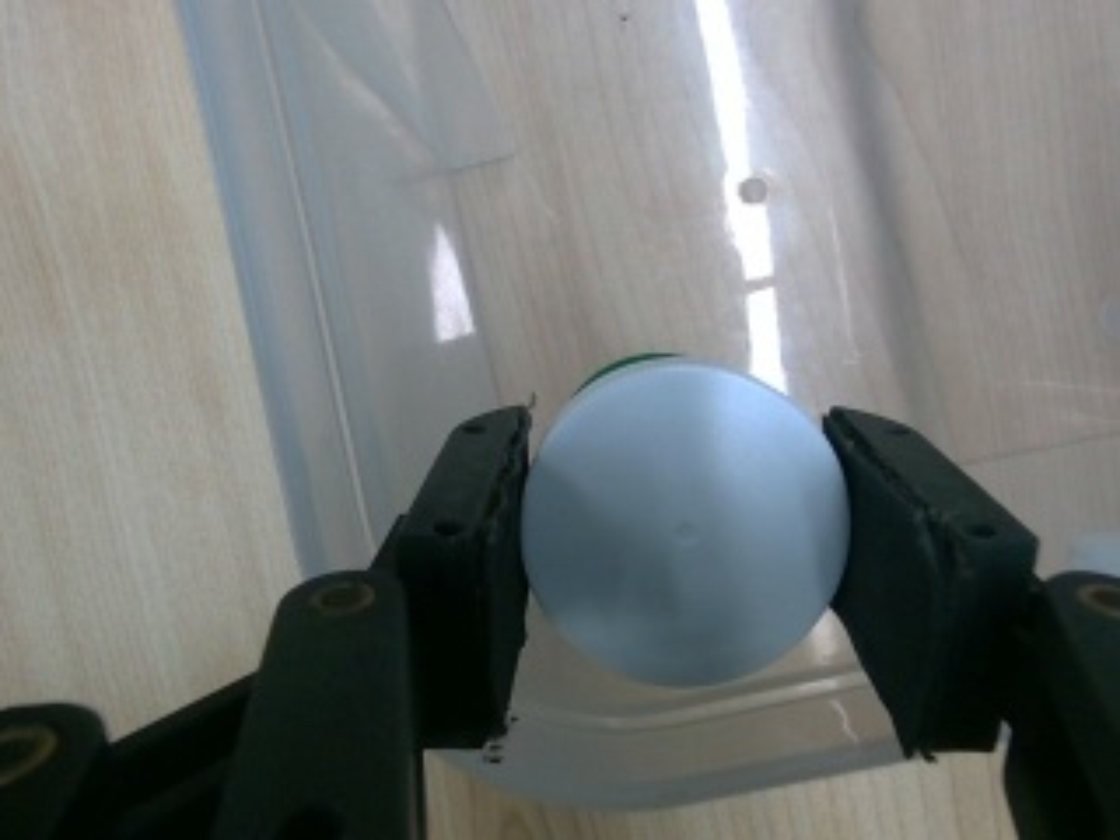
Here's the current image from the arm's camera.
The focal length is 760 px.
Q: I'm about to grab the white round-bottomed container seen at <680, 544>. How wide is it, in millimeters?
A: 39 millimeters
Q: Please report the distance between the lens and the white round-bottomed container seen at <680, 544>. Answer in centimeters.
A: 9 centimeters
